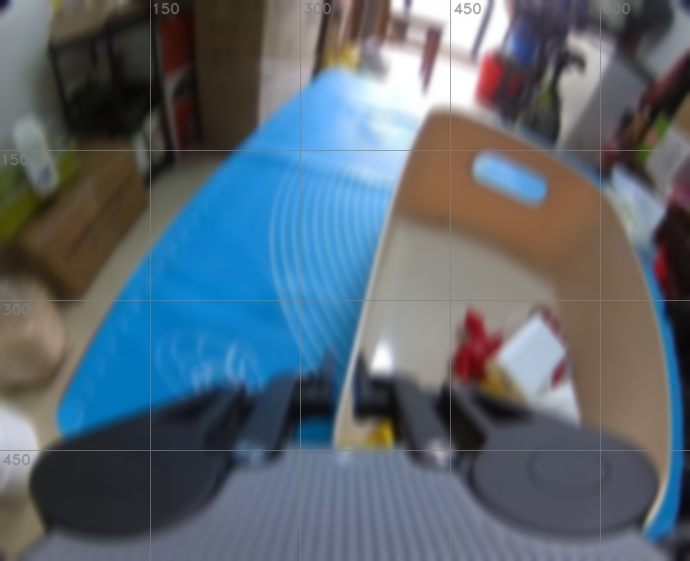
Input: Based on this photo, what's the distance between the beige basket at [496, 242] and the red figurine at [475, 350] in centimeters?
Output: Approximately 15.2 cm.
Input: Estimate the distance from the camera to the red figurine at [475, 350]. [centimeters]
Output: Approximately 22.8 cm.
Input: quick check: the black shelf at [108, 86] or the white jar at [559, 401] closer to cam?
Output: The white jar.
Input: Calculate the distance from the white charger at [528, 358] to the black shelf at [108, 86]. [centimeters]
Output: Approximately 114.3 cm.
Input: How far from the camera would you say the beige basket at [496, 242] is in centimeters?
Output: Approximately 32.5 cm.
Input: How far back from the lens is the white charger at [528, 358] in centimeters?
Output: Approximately 17.5 cm.
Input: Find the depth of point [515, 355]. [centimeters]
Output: Approximately 17.6 cm.
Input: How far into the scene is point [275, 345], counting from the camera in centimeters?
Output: Approximately 23.3 cm.
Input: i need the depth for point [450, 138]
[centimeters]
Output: Approximately 26.3 cm.
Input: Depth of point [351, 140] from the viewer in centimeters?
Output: Approximately 40.2 cm.
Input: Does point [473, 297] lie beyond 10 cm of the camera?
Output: Yes.
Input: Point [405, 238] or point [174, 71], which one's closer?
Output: Point [405, 238].
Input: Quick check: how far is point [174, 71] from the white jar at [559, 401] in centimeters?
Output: Approximately 116.3 cm.
